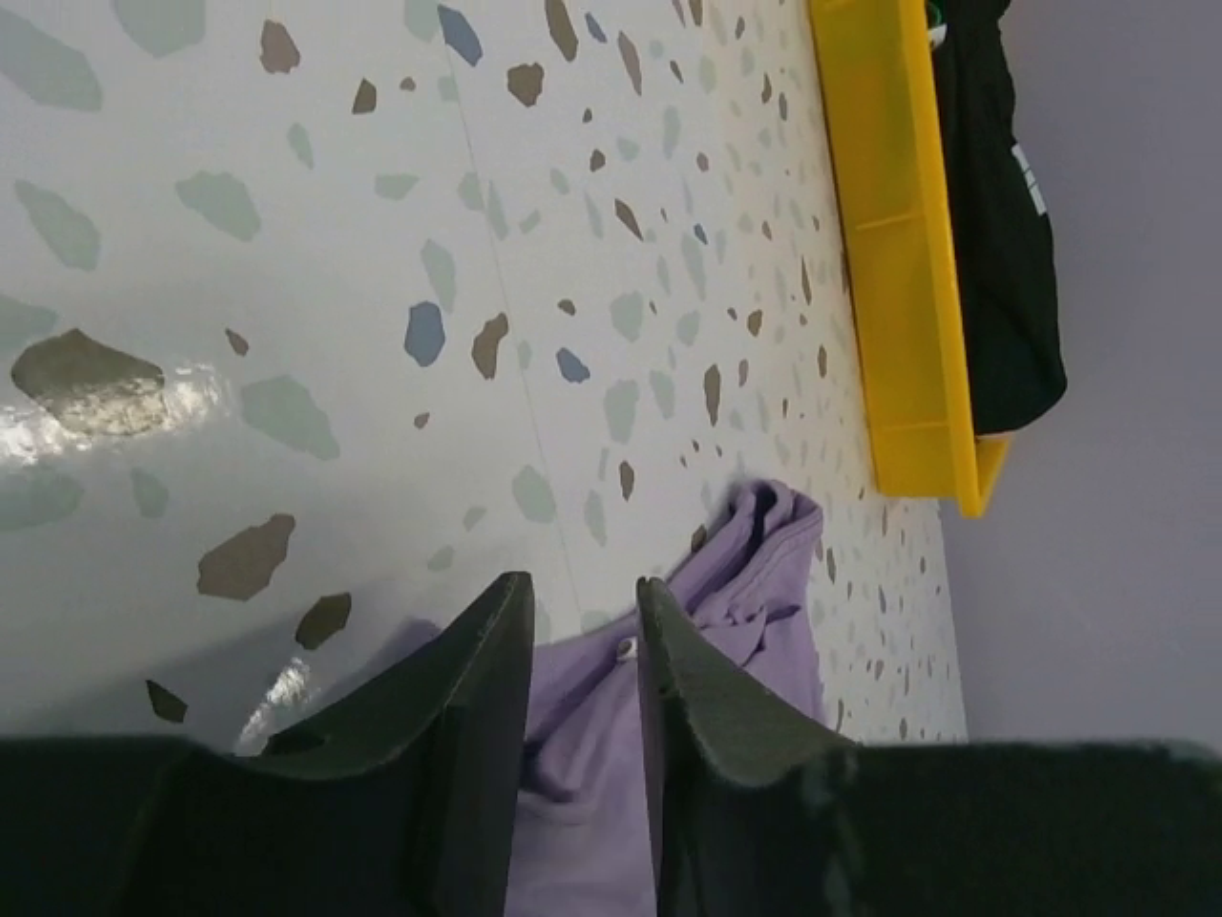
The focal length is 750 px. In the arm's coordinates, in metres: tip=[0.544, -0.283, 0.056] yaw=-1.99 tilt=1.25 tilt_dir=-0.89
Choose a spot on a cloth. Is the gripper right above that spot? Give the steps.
Cloth: at (579, 864)
Going straight down, the gripper lands at: (436, 587)
Gap right in the picture ≈ 0.039 m
Gap up in the picture ≈ -0.069 m
Picture right, in the arm's axes = (cos(yaw), sin(yaw)) = (cos(-1.99), sin(-1.99)) = (-0.407, -0.913)
Picture up, in the arm's axes = (-sin(yaw), cos(yaw)) = (0.913, -0.407)
Move = gap right * picture right + gap up * picture up = 0.039 * (-0.407, -0.913) + (-0.069) * (0.913, -0.407) = (-0.079, -0.008) m
Goal = tip + move = (0.544, -0.283) + (-0.079, -0.008) = (0.465, -0.291) m
Length of the move = sqrt((-0.079)^2 + (-0.008)^2) = 0.079 m
Lined up (within 0.02 m)? 0.079 >= 0.02, so no
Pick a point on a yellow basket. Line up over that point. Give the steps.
Yellow basket: at (875, 67)
Going straight down, the gripper lands at: (436, 587)
Gap right in the picture ≈ 0.268 m
Gap up in the picture ≈ 0.290 m
Picture right, in the arm's axes = (cos(yaw), sin(yaw)) = (cos(-1.99), sin(-1.99)) = (-0.407, -0.913)
Picture up, in the arm's axes = (-sin(yaw), cos(yaw)) = (0.913, -0.407)
Move = gap right * picture right + gap up * picture up = 0.268 * (-0.407, -0.913) + 0.290 * (0.913, -0.407) = (0.156, -0.363) m
Goal = tip + move = (0.544, -0.283) + (0.156, -0.363) = (0.700, -0.646) m
Length of the move = sqrt(0.156^2 + (-0.363)^2) = 0.395 m
Lined up to begin with (within 0.02 m)? 0.395 >= 0.02, so no
